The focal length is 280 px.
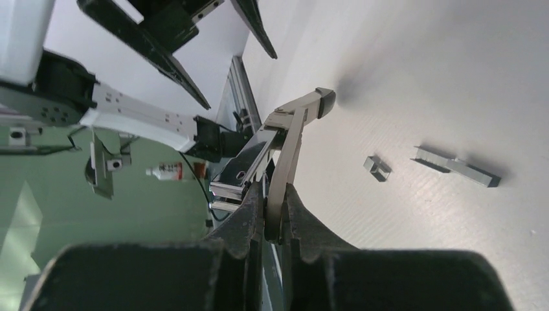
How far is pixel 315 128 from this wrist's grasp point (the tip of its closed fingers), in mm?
279

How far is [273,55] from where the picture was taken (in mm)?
265

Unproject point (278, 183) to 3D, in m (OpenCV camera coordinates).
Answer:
(0.000, 0.013, 0.132)

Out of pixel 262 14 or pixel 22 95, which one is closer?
pixel 22 95

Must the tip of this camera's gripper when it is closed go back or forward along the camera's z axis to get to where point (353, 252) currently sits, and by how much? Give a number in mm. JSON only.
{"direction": "back", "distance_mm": 116}

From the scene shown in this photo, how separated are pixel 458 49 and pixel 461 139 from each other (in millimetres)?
74

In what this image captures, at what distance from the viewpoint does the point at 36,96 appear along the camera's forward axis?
0.368m

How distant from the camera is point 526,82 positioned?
0.183 metres

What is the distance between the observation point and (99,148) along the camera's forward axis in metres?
0.909

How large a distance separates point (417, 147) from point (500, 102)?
7.1 centimetres

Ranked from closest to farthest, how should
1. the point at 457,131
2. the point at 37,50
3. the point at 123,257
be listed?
the point at 123,257 < the point at 457,131 < the point at 37,50

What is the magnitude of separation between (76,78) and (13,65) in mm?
82

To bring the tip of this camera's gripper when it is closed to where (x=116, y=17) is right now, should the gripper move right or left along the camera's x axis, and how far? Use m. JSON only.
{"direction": "left", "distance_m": 0.122}

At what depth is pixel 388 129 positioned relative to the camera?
290 millimetres

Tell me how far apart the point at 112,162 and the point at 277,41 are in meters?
0.798

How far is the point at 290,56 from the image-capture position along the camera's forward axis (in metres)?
0.495

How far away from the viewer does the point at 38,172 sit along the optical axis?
1.426 m

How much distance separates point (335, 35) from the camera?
37.6 centimetres

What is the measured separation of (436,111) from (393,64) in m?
0.074

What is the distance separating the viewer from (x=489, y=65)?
8.03 inches

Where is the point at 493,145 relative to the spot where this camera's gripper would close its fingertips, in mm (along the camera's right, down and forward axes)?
(159, -25, 50)

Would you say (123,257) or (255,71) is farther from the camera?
(255,71)

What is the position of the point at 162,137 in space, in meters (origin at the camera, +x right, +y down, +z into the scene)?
(-0.217, -0.036, 0.526)

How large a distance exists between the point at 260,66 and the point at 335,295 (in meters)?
0.636

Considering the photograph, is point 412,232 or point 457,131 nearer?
point 457,131

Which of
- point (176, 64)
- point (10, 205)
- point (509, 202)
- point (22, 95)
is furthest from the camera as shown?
point (10, 205)

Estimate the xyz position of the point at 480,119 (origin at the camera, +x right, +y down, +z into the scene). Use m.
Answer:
(0.154, -0.027, 0.208)
